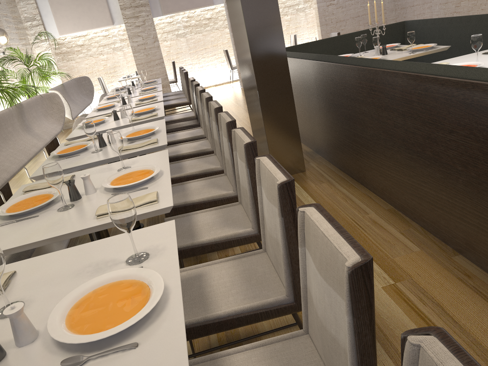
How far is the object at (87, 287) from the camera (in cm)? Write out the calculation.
Edges: (49, 333), (162, 277)
Actual size ~ 35.1 cm
Size in the image = sqrt((162 - 49)**2 + (333 - 277)**2) = 126 px
Focal length ~ 420 px
Distance = focal length * actual size / size in the image = 420 * 35.1 / 126 = 117.0 cm
